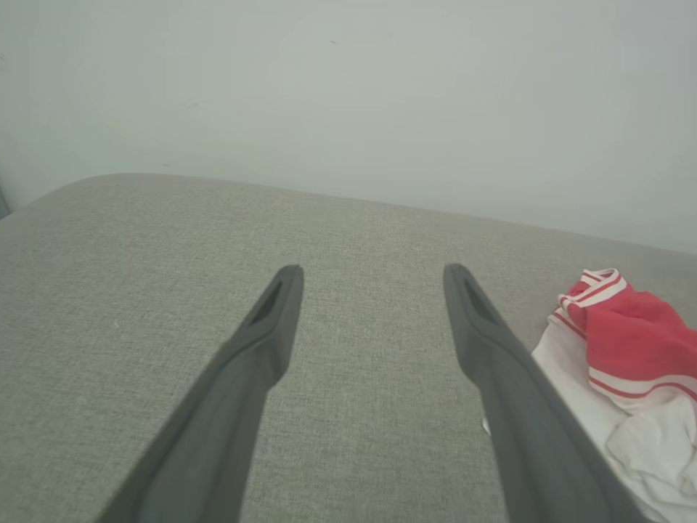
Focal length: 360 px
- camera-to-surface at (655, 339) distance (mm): 208
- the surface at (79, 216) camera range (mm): 362
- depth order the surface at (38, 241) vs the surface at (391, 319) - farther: surface at (38, 241)
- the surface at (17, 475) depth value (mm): 177
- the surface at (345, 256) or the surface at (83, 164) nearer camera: surface at (345, 256)
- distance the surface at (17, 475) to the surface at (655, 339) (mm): 357
